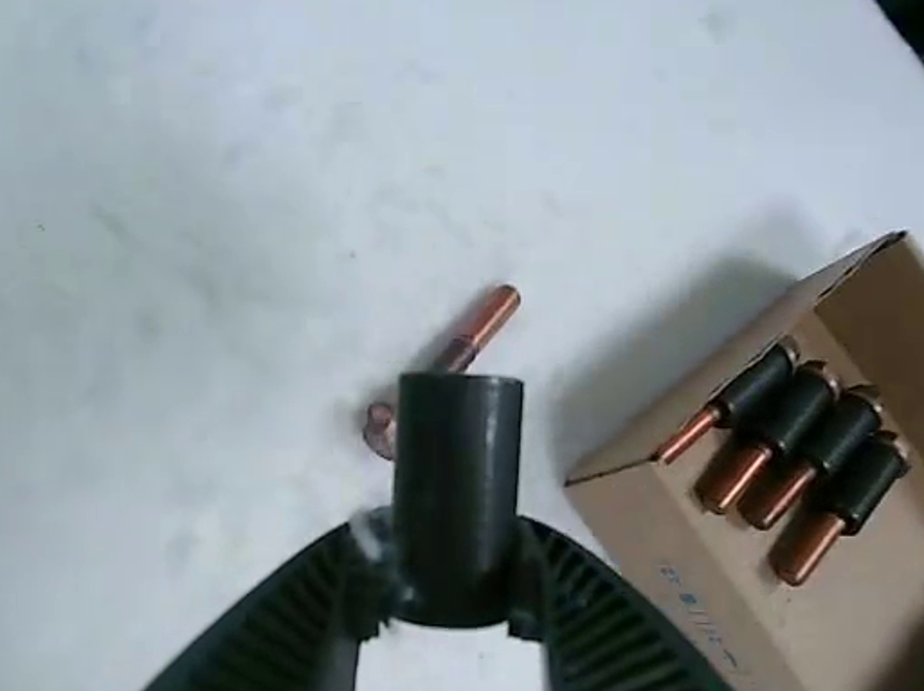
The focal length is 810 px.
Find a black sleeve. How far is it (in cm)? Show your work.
Pixel: (454, 474)
Edge pixels: (450, 626), (460, 373)
Span in pixels = √((460 - 450)² + (626 - 373)²) = 253 px
Real span ≈ 3.8 cm
Distance from the camera = focal length · real span / span in pixels = 810 · 3.8 / 253 = 12.2 cm
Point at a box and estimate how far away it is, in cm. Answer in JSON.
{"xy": [694, 528], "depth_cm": 21.7}
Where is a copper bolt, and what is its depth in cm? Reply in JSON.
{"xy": [454, 349], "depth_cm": 25.4}
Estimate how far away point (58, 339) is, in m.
0.223
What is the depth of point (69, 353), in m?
0.223
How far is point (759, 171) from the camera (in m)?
0.320
